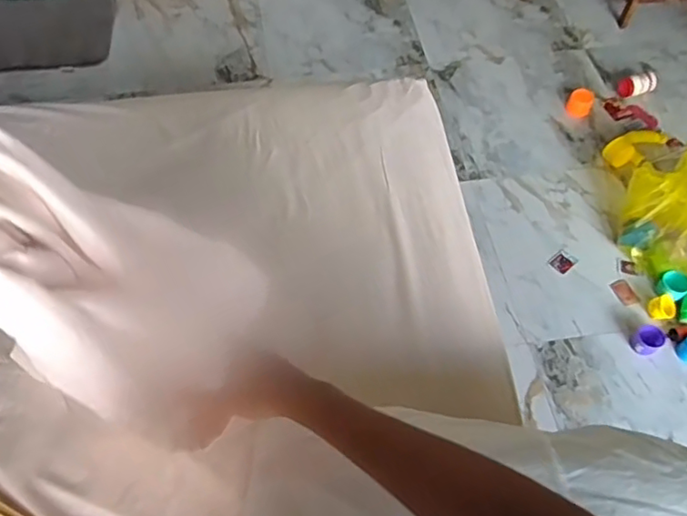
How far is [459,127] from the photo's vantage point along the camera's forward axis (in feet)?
5.333

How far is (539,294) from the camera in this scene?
1319mm

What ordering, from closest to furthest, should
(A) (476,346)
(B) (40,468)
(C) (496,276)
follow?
(B) (40,468) → (A) (476,346) → (C) (496,276)

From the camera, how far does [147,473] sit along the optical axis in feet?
2.014

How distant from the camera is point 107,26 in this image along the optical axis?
1861mm

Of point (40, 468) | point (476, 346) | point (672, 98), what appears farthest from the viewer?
point (672, 98)

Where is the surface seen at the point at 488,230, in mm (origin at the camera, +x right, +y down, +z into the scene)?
(341, -58, 1410)

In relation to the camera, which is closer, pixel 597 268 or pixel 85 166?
pixel 85 166

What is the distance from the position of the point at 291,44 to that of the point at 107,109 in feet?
3.153

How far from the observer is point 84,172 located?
0.816 metres

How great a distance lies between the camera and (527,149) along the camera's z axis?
5.153 feet

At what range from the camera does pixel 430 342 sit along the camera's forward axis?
712mm

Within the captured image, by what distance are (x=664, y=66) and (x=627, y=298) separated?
2.697ft

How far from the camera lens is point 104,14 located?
189.4 cm

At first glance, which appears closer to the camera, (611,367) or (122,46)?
(611,367)

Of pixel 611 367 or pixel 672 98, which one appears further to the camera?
pixel 672 98

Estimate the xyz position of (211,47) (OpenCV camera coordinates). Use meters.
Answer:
(-0.397, -0.616, 1.785)

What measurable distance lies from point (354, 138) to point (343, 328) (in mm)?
338

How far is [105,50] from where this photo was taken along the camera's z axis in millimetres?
1810

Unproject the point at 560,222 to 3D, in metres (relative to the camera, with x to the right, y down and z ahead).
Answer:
(0.518, -0.078, 1.429)

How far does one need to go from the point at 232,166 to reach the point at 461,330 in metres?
0.408

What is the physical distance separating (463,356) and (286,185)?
1.151 feet

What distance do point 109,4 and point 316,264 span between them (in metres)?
1.597
